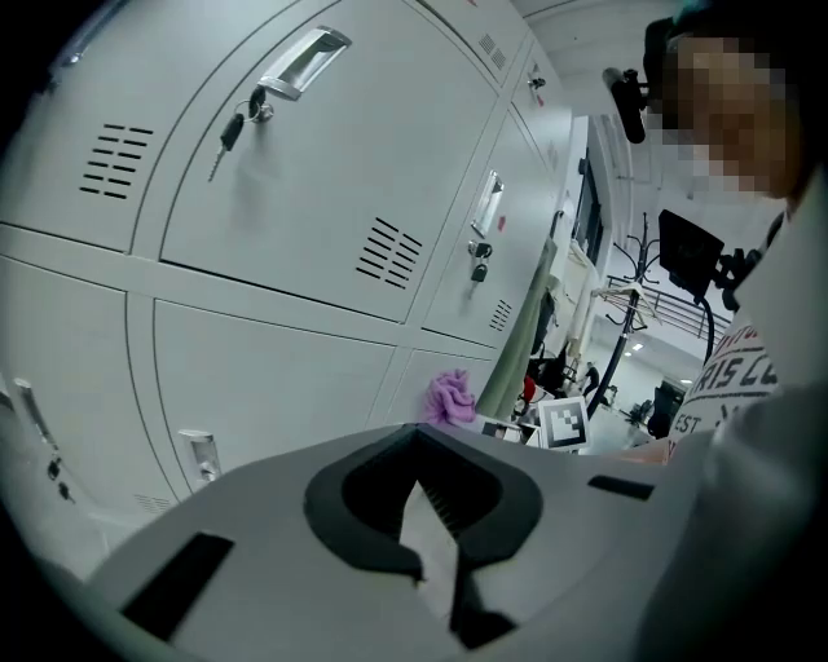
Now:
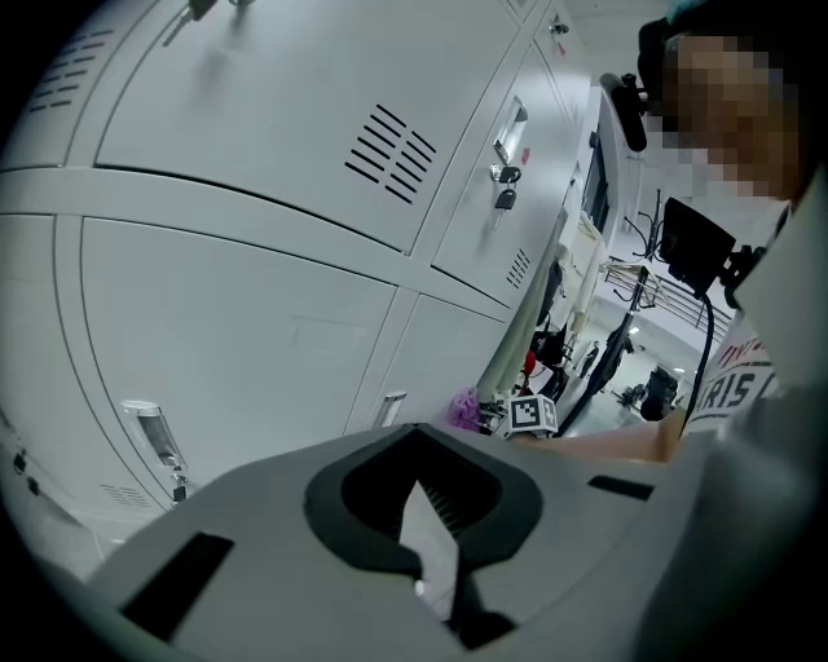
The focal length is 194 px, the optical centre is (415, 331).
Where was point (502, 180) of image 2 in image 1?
[478, 254]
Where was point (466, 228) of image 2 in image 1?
[449, 296]
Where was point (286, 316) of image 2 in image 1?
[317, 372]
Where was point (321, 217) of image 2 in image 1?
[336, 306]
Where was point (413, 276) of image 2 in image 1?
[407, 337]
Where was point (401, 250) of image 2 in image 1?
[398, 321]
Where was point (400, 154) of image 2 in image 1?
[395, 254]
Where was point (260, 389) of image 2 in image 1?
[294, 422]
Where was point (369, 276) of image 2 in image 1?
[373, 341]
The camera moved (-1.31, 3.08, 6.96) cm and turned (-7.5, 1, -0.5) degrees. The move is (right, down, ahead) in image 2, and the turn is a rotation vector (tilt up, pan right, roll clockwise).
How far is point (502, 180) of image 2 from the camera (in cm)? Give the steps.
Same point in image 1: (478, 254)
Lens distortion: too large to triangulate
Estimated depth ≈ 18.0 cm
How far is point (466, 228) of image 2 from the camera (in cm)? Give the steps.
Same point in image 1: (449, 296)
Lens distortion: too large to triangulate
Estimated depth ≈ 20.6 cm
